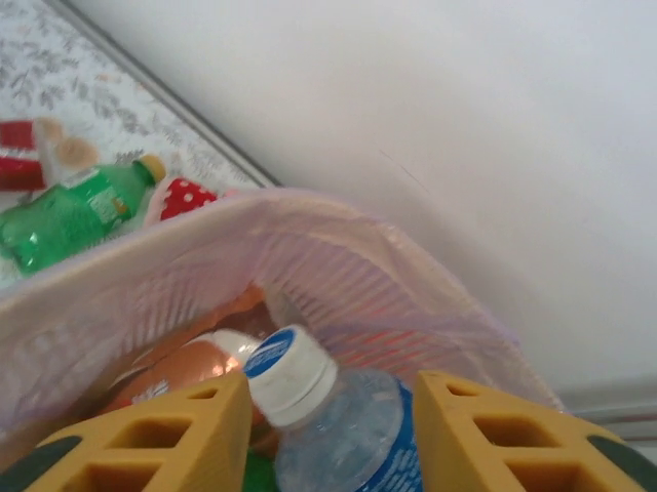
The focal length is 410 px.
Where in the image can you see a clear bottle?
(320, 403)

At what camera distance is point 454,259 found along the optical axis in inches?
19.78

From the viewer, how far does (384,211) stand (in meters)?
0.510

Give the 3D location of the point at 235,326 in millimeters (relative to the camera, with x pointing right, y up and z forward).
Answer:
(-42, -37, 181)

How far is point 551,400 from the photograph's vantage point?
17.0 centimetres

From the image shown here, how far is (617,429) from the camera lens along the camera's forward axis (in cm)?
45.8

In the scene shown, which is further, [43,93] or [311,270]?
[43,93]

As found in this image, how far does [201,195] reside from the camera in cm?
40.0

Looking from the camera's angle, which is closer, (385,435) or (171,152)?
(385,435)

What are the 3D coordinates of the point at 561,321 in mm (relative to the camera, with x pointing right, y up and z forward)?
(276, -91, 478)

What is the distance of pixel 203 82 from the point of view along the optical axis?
525 mm

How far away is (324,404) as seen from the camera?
0.147 metres

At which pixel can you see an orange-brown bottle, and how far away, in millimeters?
[177, 372], 173 millimeters

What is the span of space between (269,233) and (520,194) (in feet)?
1.061

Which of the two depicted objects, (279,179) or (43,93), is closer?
(43,93)

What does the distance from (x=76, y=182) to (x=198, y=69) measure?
237 millimetres

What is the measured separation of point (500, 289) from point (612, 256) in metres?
0.130

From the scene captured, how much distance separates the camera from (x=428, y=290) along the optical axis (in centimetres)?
18.4

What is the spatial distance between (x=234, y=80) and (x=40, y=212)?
26.8 centimetres
